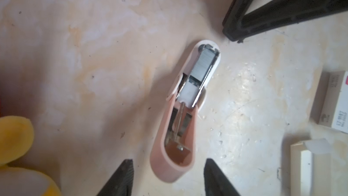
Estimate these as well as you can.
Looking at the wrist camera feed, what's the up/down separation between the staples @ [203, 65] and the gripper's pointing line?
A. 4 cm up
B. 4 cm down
A
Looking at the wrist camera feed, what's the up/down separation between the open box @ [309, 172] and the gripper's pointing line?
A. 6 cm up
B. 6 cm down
B
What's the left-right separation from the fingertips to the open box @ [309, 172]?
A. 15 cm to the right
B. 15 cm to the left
A
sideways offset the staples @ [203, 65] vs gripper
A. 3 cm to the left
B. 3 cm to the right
B
